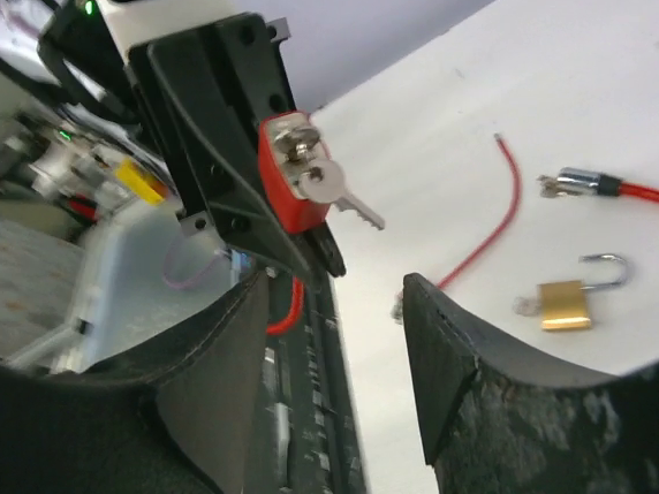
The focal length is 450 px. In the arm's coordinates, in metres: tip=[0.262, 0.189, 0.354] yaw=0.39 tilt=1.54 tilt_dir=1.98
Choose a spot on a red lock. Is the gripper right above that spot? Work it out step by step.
Red lock: at (281, 168)
Spot straight below the gripper: (545, 458)
Gap right in the picture ≈ -0.005 m
Gap up in the picture ≈ 0.030 m
Picture right, in the arm's axes = (cos(yaw), sin(yaw)) = (cos(0.39), sin(0.39)) = (0.925, 0.380)
Picture up, in the arm's axes = (-sin(yaw), cos(yaw)) = (-0.380, 0.925)
Move = gap right · picture right + gap up · picture up = -0.005 · (0.925, 0.380) + 0.030 · (-0.380, 0.925) = (-0.016, 0.026) m
Goal = tip + move = (0.262, 0.189) + (-0.016, 0.026) = (0.246, 0.215) m
Distance to move = √((-0.016)² + 0.026²) = 0.031 m
Lined up (within 0.02 m)? 0.031 ≥ 0.02, so no
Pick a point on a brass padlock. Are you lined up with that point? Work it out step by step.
Brass padlock: at (562, 301)
Spot straight below the gripper: (545, 458)
Gap right in the picture ≈ 0.053 m
Gap up in the picture ≈ 0.129 m
Picture right, in the arm's axes = (cos(yaw), sin(yaw)) = (cos(0.39), sin(0.39)) = (0.925, 0.380)
Picture up, in the arm's axes = (-sin(yaw), cos(yaw)) = (-0.380, 0.925)
Move = gap right · picture right + gap up · picture up = 0.053 · (0.925, 0.380) + 0.129 · (-0.380, 0.925) = (0.000, 0.139) m
Goal = tip + move = (0.262, 0.189) + (0.000, 0.139) = (0.262, 0.328) m
Distance to move = √(0.000² + 0.139²) = 0.139 m
Lined up (within 0.02 m)? 0.139 ≥ 0.02, so no
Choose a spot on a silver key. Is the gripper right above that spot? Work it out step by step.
Silver key: at (323, 183)
Spot straight below the gripper: (545, 458)
Gap right in the picture ≈ 0.007 m, ignoring height (the point only appears left of the landing spot because of the viewpoint)
Gap up in the picture ≈ 0.023 m
Picture right, in the arm's axes = (cos(yaw), sin(yaw)) = (cos(0.39), sin(0.39)) = (0.925, 0.380)
Picture up, in the arm's axes = (-sin(yaw), cos(yaw)) = (-0.380, 0.925)
Move = gap right · picture right + gap up · picture up = 0.007 · (0.925, 0.380) + 0.023 · (-0.380, 0.925) = (-0.002, 0.024) m
Goal = tip + move = (0.262, 0.189) + (-0.002, 0.024) = (0.260, 0.213) m
Distance to move = √((-0.002)² + 0.024²) = 0.024 m
Lined up (within 0.02 m)? 0.024 ≥ 0.02, so no
